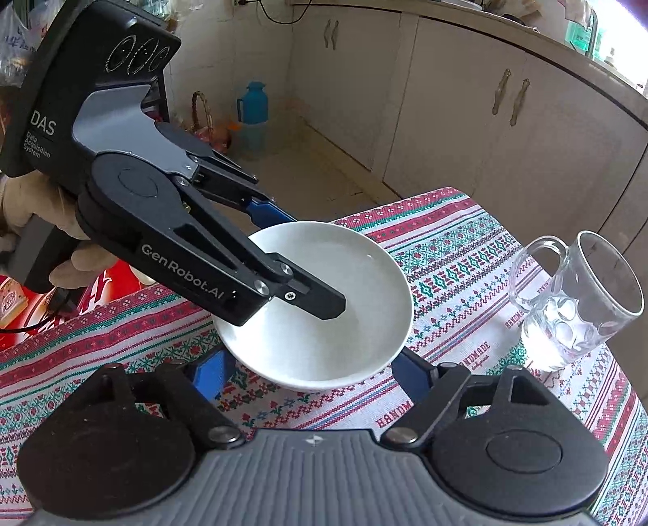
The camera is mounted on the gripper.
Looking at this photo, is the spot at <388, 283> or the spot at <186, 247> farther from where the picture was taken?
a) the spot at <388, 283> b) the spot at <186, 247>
a
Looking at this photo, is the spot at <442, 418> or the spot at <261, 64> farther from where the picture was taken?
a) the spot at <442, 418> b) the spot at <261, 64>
b
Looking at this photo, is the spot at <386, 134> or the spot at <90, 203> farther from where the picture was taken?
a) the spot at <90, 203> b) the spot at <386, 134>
b
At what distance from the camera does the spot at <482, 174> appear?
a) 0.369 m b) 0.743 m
b
